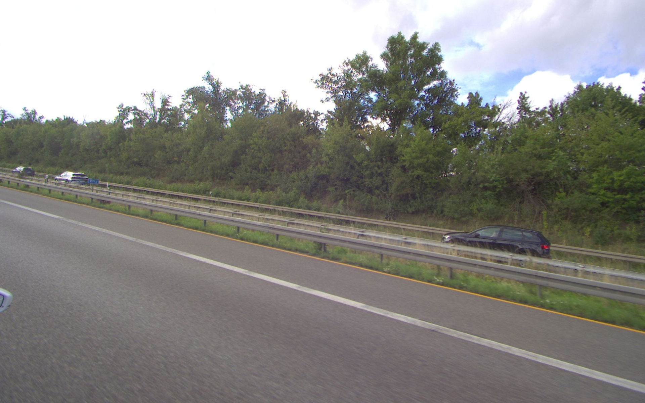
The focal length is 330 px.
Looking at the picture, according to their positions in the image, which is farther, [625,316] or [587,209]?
[587,209]

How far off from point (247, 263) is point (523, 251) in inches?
446

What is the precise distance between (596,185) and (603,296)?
57.6 ft

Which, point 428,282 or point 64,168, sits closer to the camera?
point 428,282

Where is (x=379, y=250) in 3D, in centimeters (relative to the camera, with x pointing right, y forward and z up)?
(158, 953, -111)

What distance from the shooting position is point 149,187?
39395 millimetres

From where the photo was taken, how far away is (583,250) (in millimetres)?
17921

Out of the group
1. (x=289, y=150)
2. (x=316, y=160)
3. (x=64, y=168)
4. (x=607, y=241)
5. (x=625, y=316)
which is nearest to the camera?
(x=625, y=316)

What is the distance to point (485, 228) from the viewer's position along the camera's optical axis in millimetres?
22647

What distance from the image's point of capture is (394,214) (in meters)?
26.0

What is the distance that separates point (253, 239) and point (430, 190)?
17.5 m

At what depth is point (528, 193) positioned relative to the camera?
24521 mm

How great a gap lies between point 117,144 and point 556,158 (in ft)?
189

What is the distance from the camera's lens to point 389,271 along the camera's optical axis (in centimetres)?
913

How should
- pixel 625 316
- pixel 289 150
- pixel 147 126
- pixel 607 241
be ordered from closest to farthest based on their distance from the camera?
pixel 625 316 → pixel 607 241 → pixel 289 150 → pixel 147 126

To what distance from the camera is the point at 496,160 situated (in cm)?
2384

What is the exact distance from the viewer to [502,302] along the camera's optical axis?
7.29 meters

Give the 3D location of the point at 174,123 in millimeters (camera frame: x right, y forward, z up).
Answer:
(-27468, 60860, 15471)

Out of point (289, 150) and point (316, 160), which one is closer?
point (316, 160)

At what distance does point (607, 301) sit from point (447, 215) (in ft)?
57.6

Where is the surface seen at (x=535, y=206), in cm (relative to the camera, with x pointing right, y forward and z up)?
(1459, 2289, 29)

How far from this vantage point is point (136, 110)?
185 feet

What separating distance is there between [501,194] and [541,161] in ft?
10.6
